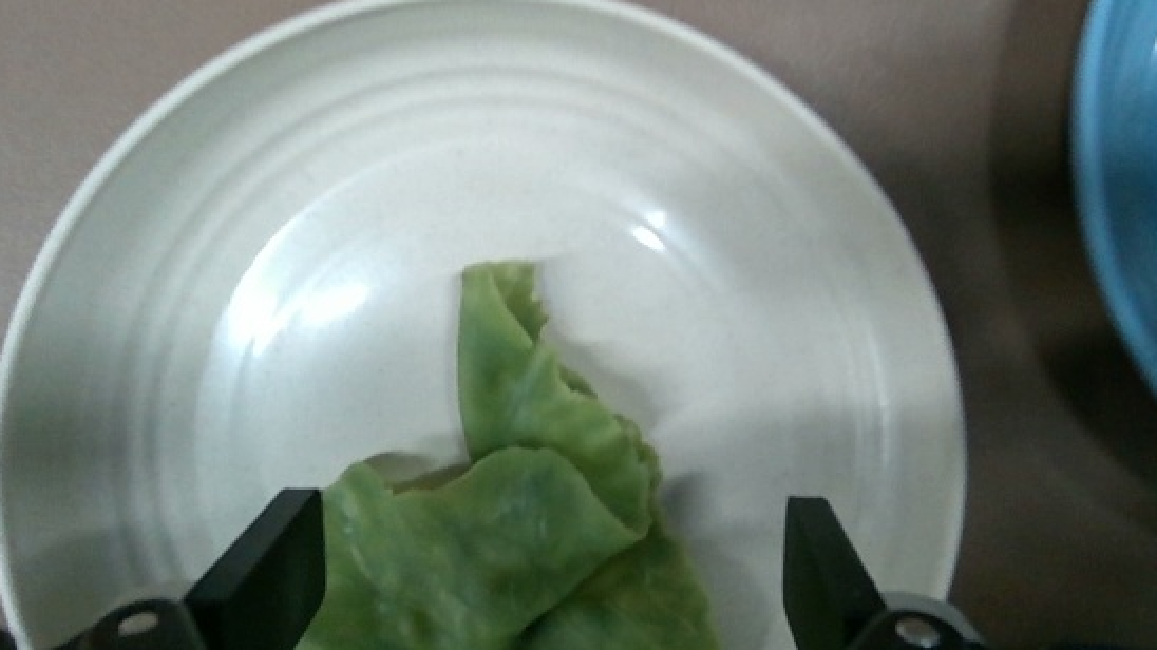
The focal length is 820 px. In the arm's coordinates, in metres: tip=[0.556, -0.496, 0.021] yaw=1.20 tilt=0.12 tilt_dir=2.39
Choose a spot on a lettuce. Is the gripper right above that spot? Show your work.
Lettuce: at (516, 556)
Where the gripper would land: (555, 535)
Gap right in the picture ≈ -0.008 m
Gap up in the picture ≈ -0.004 m
Picture right, in the arm's axes = (cos(yaw), sin(yaw)) = (cos(1.20), sin(1.20)) = (0.362, 0.932)
Picture up, in the arm's axes = (-sin(yaw), cos(yaw)) = (-0.932, 0.362)
Move = gap right × picture right + gap up × picture up = -0.008 × (0.362, 0.932) + (-0.004) × (-0.932, 0.362) = (0.001, -0.009) m
Target = tip + move = (0.556, -0.496) + (0.001, -0.009) = (0.557, -0.505) m
Distance to move = √(0.001² + (-0.009)²) = 0.009 m
Lined up (within 0.02 m)? 0.009 < 0.02, so yes
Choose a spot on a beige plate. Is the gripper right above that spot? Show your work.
Beige plate: at (349, 199)
Where the gripper would land: (555, 535)
Gap right in the picture ≈ -0.044 m
Gap up in the picture ≈ 0.070 m
Picture right, in the arm's axes = (cos(yaw), sin(yaw)) = (cos(1.20), sin(1.20)) = (0.362, 0.932)
Picture up, in the arm's axes = (-sin(yaw), cos(yaw)) = (-0.932, 0.362)
Move = gap right × picture right + gap up × picture up = -0.044 × (0.362, 0.932) + 0.070 × (-0.932, 0.362) = (-0.081, -0.016) m
Target = tip + move = (0.556, -0.496) + (-0.081, -0.016) = (0.475, -0.512) m
Distance to move = √((-0.081)² + (-0.016)²) = 0.083 m
Lined up (within 0.02 m)? 0.083 ≥ 0.02, so no
